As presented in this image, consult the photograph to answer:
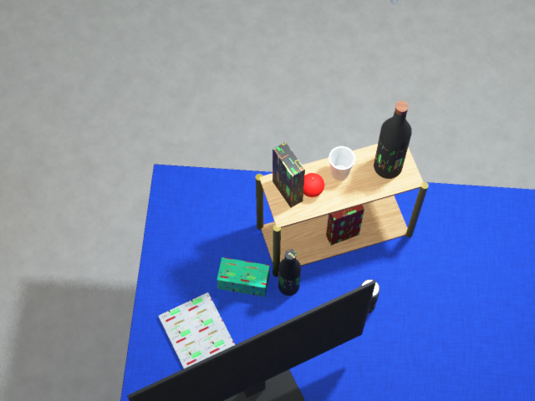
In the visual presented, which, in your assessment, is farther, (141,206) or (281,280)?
(141,206)

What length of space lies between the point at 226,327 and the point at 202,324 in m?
0.068

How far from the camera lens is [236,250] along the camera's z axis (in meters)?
2.852

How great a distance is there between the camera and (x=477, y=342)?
2731mm

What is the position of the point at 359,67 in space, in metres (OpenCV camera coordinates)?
(0.389, -0.562, 4.198)

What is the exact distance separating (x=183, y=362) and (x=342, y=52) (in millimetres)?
1951

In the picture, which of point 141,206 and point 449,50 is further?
point 449,50

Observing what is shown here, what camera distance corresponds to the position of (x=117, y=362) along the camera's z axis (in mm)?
3640

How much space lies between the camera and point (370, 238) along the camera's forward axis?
2.859m

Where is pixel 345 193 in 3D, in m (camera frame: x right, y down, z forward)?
(0.202, -0.018, 2.579)

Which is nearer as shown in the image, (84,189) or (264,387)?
(264,387)

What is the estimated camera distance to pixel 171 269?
282.6 centimetres

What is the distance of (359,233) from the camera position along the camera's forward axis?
2866mm

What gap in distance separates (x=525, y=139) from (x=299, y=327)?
6.823 ft

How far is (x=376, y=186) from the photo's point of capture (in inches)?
101.87

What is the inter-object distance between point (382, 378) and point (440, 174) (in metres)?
1.465

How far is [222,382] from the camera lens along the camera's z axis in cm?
238.2

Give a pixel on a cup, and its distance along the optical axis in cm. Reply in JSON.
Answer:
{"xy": [341, 162], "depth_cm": 260.0}
